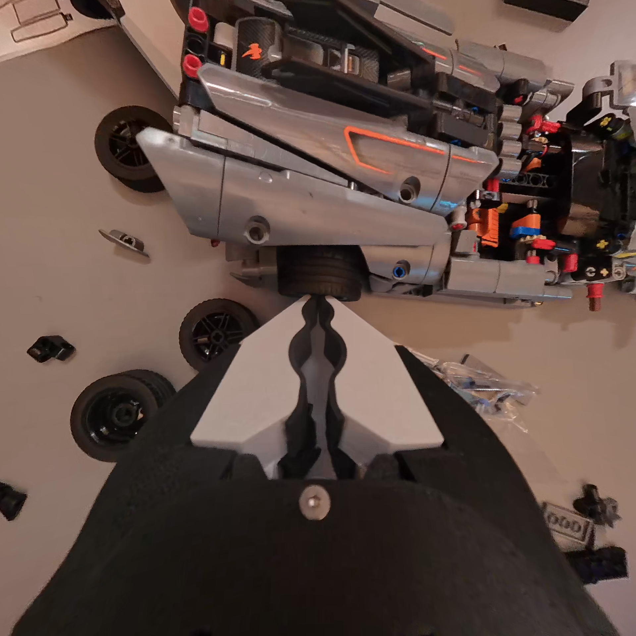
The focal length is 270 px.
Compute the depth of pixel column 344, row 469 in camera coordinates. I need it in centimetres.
around 16.0 centimetres
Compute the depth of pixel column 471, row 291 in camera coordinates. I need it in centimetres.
around 12.8 centimetres
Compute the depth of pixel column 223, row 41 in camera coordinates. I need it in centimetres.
around 8.6 centimetres
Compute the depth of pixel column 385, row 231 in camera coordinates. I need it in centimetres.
around 10.5 centimetres
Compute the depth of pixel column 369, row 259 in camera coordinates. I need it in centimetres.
around 11.6 centimetres
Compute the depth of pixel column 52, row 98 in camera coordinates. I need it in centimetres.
around 15.8 centimetres
